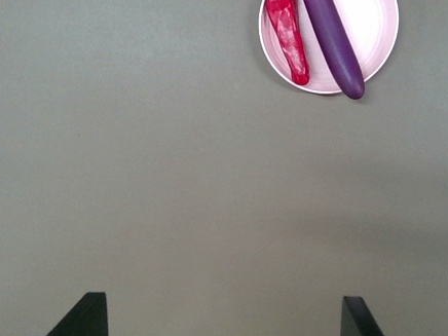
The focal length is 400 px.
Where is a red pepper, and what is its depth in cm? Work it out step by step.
Location: (282, 0)
Endpoints: (271, 23), (297, 17)
Size in pixels = √((297 − 271)² + (23 − 17)²) = 27 px
Actual size ≈ 3.7 cm
Distance from the camera = focal length × actual size ÷ size in pixels = 400 × 3.7 ÷ 27 = 54.8 cm
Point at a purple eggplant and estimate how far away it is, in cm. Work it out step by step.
Location: (336, 48)
Endpoints: (308, 14), (334, 4)
Size in pixels = √((334 − 308)² + (14 − 4)²) = 28 px
Actual size ≈ 3.6 cm
Distance from the camera = focal length × actual size ÷ size in pixels = 400 × 3.6 ÷ 28 = 51.4 cm
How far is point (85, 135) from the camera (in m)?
0.639
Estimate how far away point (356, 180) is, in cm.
63.1
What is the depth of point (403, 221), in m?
0.639
